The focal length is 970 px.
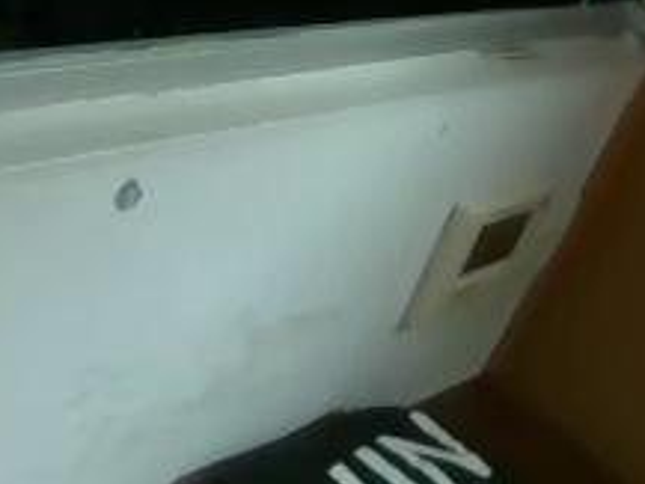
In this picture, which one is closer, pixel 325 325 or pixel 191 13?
pixel 191 13

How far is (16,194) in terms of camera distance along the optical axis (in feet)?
1.49

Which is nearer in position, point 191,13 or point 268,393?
point 191,13

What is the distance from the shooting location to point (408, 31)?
2.254 ft

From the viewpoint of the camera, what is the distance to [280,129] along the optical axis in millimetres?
572

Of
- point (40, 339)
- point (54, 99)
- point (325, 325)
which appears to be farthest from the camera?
point (325, 325)

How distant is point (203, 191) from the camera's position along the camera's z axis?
0.55 meters

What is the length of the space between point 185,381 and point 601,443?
525 millimetres

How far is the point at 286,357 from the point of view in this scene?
0.73 meters

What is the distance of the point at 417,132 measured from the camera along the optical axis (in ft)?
2.23

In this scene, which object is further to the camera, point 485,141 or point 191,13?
point 485,141

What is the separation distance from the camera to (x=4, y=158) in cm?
44.1

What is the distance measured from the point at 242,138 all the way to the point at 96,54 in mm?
94

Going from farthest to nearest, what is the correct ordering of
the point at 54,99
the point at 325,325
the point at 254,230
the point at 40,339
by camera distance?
the point at 325,325 > the point at 254,230 > the point at 40,339 > the point at 54,99

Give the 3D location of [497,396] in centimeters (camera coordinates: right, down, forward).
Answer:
(18.4, 16.6, 104.6)

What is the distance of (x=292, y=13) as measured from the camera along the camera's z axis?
0.61 metres

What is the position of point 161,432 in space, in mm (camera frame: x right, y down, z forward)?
(-115, 135, 672)

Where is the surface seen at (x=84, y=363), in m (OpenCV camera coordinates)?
(-0.143, 0.073, 0.564)

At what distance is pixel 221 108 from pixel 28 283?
0.472 ft

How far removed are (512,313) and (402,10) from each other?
0.43 metres

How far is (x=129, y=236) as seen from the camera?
20.81 inches

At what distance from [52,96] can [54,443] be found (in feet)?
0.76

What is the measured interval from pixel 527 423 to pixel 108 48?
0.67 meters
